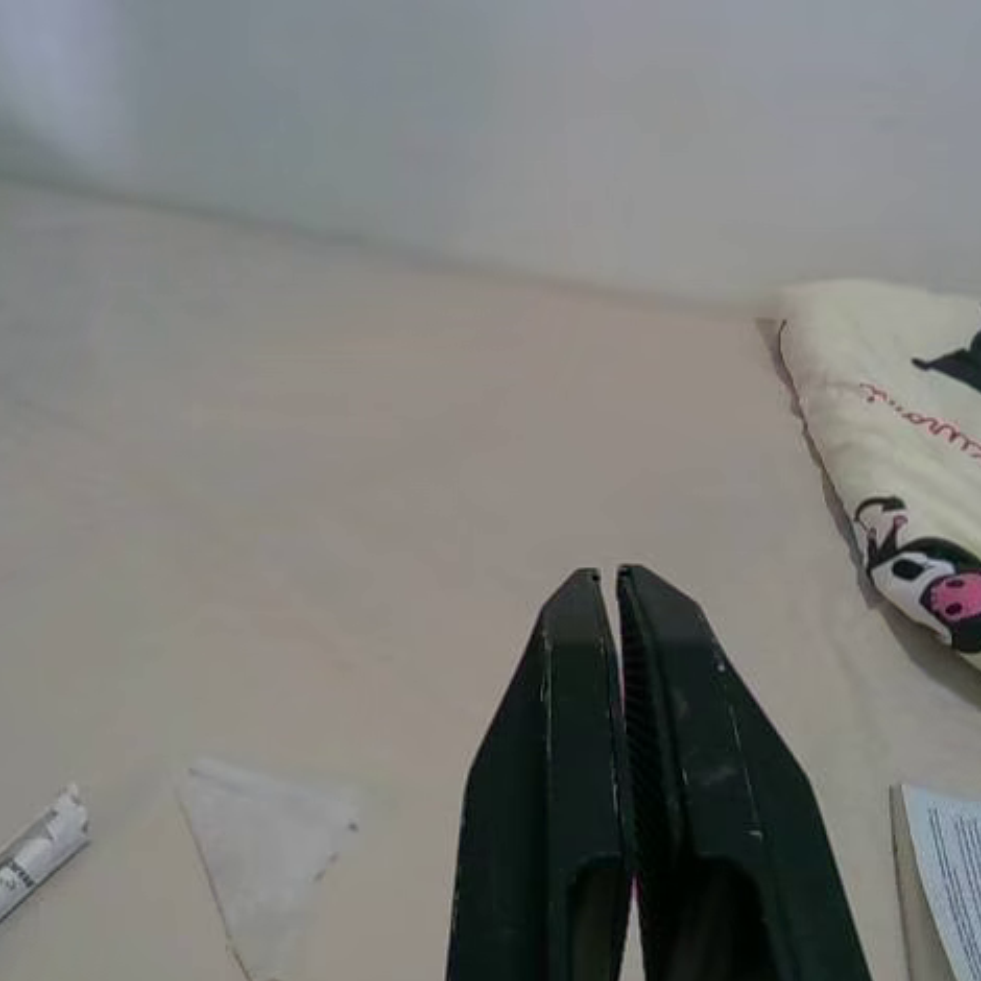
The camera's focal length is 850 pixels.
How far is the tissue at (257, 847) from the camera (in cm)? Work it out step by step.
Physical span ≈ 9.2 cm
Edges: (233, 953), (275, 776)
Span in the image = sqrt((275 - 233)^2 + (953 - 776)^2) = 182 px
Depth = focal length * physical span / span in the image = 850 * 9.2 / 182 = 43.0 cm
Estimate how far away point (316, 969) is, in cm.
40.4
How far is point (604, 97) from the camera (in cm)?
90.9
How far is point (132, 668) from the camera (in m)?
0.518
